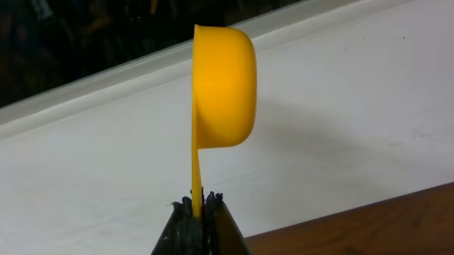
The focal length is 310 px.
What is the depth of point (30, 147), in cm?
43.9
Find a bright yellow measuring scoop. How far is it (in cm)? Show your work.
Position in the image: (223, 47)
Opposite edges: (193, 121), (253, 122)
Apparent size = sqrt((253 - 193)**2 + (122 - 121)**2) = 60 px
True size ~ 2.3 cm
Depth = focal length * true size / apparent size = 310 * 2.3 / 60 = 11.9 cm
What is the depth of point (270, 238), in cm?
56.2
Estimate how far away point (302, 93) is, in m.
0.42
